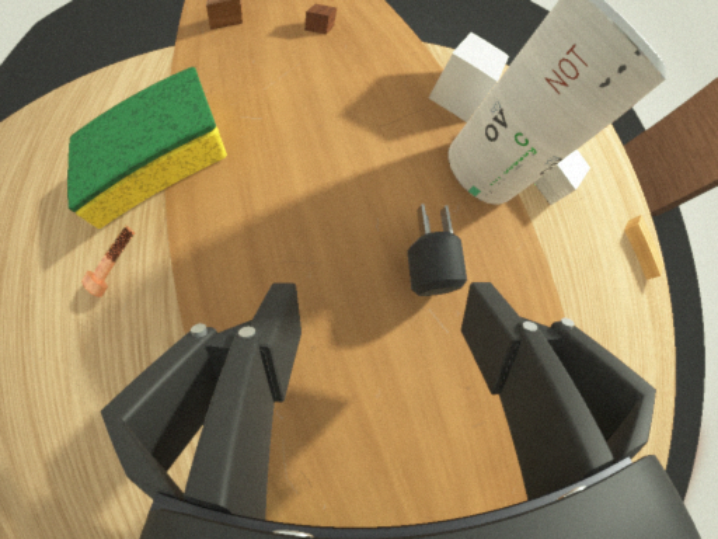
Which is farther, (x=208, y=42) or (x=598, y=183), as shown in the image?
(x=598, y=183)

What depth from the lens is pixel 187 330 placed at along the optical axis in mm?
119

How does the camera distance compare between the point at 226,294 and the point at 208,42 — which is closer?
the point at 226,294

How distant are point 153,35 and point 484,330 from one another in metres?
2.403

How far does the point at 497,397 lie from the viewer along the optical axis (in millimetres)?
138

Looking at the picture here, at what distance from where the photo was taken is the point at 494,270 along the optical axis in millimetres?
156

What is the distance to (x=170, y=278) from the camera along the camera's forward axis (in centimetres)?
12.3

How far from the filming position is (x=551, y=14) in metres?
0.062

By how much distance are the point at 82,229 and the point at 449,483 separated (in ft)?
0.854

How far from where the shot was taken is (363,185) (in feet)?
0.501

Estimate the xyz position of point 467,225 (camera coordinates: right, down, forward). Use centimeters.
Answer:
(6.4, -2.6, 15.9)

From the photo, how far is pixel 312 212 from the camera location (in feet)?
0.472

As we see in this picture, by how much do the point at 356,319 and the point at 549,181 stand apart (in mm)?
166

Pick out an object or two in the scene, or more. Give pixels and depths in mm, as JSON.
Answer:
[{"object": "can", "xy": [554, 98], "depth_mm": 82}, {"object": "block", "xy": [469, 76], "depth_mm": 148}, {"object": "bolt", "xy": [105, 264], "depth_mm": 107}, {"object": "sponge", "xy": [140, 148], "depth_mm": 103}, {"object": "cube", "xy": [320, 18], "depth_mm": 169}, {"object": "plug", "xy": [436, 258], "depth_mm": 118}]

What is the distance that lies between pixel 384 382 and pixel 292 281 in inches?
2.58

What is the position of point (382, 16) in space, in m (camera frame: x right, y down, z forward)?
(0.023, -0.251, 0.207)

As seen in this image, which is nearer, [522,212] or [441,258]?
[441,258]

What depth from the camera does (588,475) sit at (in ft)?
0.099
